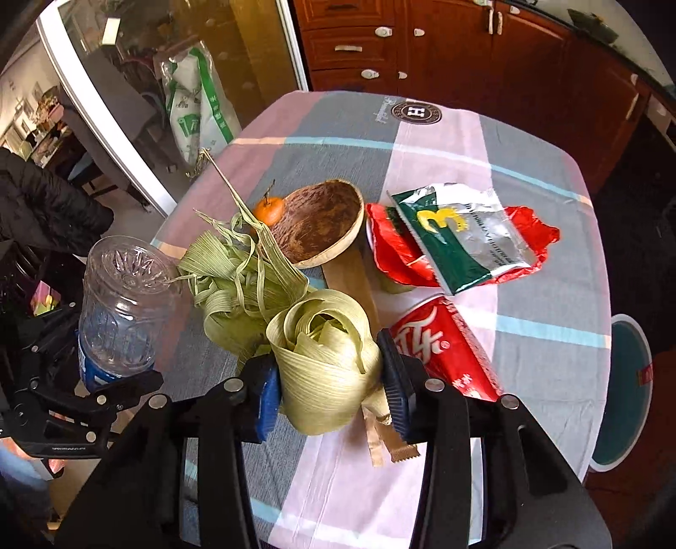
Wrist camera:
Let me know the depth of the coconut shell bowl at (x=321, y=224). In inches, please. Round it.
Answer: Estimated at 10 in.
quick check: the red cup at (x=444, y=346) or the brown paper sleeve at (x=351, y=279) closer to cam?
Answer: Looks like the red cup.
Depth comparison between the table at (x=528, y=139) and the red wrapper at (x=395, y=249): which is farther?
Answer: The table, by depth.
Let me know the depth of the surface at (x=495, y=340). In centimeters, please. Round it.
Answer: I'd estimate 19 cm.
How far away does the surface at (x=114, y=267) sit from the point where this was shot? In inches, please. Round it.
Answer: Looks like 4 in.
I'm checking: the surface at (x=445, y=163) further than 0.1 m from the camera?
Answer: yes
